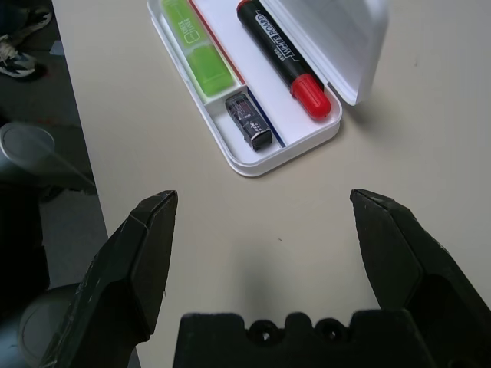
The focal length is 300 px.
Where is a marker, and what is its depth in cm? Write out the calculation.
Position in the image: (292, 67)
Opposite edges: (274, 65), (297, 49)
Size in pixels = sqrt((297 - 274)**2 + (65 - 49)**2) = 28 px
True size ~ 2.0 cm
Depth = focal length * true size / size in pixels = 300 * 2.0 / 28 = 21.4 cm
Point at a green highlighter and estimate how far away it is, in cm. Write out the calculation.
Position in the image: (210, 70)
Opposite edges: (182, 50), (208, 37)
Size in pixels = sqrt((208 - 182)**2 + (50 - 37)**2) = 29 px
True size ~ 2.3 cm
Depth = focal length * true size / size in pixels = 300 * 2.3 / 29 = 23.8 cm
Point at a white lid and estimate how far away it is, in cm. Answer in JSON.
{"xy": [338, 34], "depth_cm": 18.9}
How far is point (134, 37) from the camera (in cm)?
26.9
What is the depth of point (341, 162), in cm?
20.4
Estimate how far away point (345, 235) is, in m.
0.187
